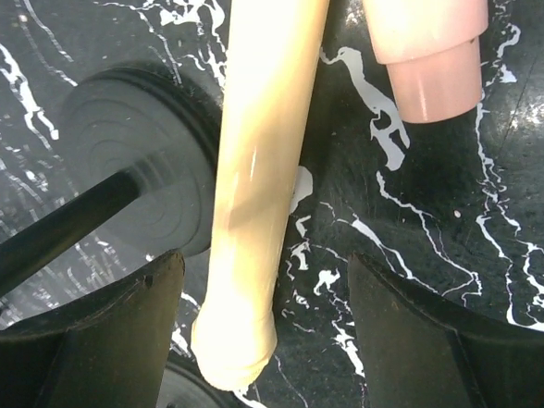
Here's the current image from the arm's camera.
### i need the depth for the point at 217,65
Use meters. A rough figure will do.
0.16 metres

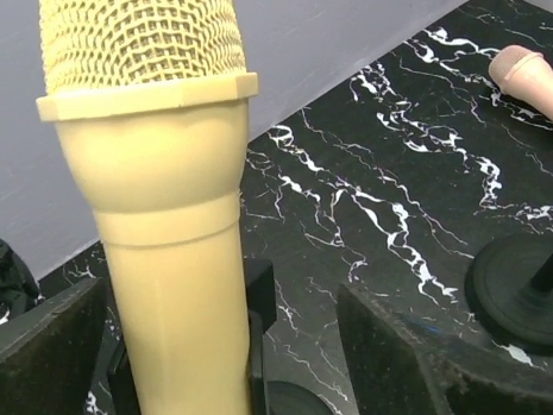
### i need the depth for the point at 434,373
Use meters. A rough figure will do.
0.08 metres

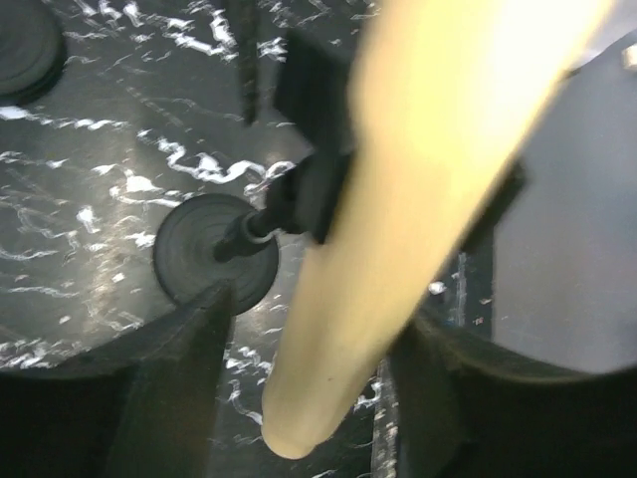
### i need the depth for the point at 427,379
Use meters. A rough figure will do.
0.09 metres

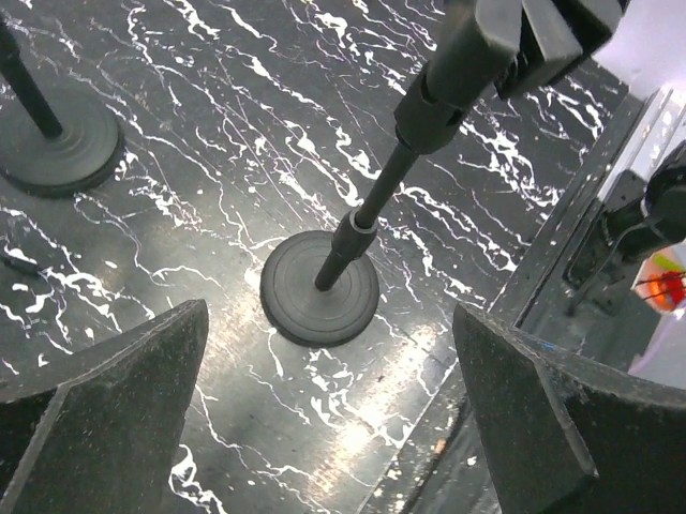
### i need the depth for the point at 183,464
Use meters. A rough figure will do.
0.32 metres

